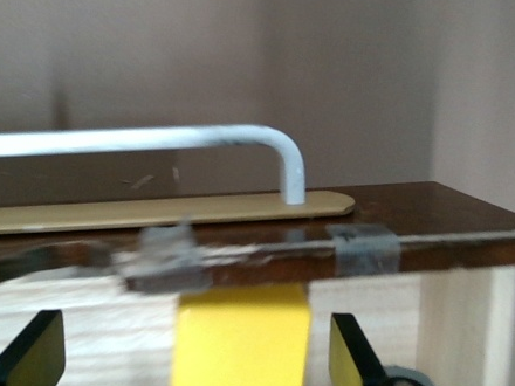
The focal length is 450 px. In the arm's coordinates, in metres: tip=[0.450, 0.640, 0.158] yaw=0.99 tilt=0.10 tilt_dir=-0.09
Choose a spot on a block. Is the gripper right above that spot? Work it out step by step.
Block: pixel (240, 355)
Where the gripper would land: (201, 323)
Gap right in the picture ~ 0.014 m
Gap up in the picture ~ -0.014 m
Picture right, in the arm's axes = (cos(yaw), sin(yaw)) = (cos(0.99), sin(0.99)) = (0.549, 0.836)
Picture up, in the arm's axes = (-sin(yaw), cos(yaw)) = (-0.836, 0.549)
Move = gap right * picture right + gap up * picture up = 0.014 * (0.549, 0.836) + (-0.014) * (-0.836, 0.549) = (0.019, 0.004) m
Goal = tip + move = (0.450, 0.640) + (0.019, 0.004) = (0.469, 0.644) m
Length of the move = sqrt(0.019**2 + 0.004**2) = 0.019 m
Lined up (within 0.02 m)? 0.019 < 0.02, so yes
